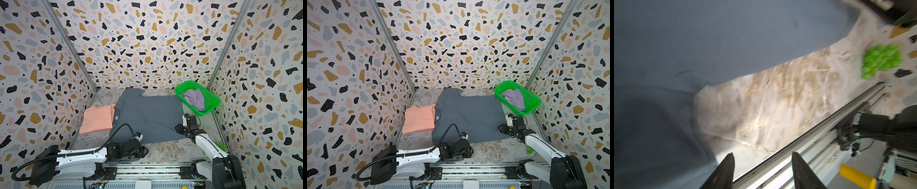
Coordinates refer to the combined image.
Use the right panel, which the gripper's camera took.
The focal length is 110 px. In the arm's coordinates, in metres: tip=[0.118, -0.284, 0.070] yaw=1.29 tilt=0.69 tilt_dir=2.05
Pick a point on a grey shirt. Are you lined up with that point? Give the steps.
Grey shirt: at (712, 41)
Spot straight below the gripper: (740, 137)
Gap right in the picture ~ -0.034 m
Gap up in the picture ~ 0.112 m
Picture right, in the arm's axes = (cos(yaw), sin(yaw)) = (cos(1.29), sin(1.29)) = (0.277, 0.961)
Picture up, in the arm's axes = (-sin(yaw), cos(yaw)) = (-0.961, 0.277)
Move = gap right * picture right + gap up * picture up = -0.034 * (0.277, 0.961) + 0.112 * (-0.961, 0.277) = (-0.117, -0.002) m
New position = tip + move = (0.118, -0.284) + (-0.117, -0.002) = (0.001, -0.286) m
Length of the move = sqrt((-0.117)**2 + (-0.002)**2) = 0.117 m
Lined up (within 0.02 m)? 0.117 >= 0.02, so no
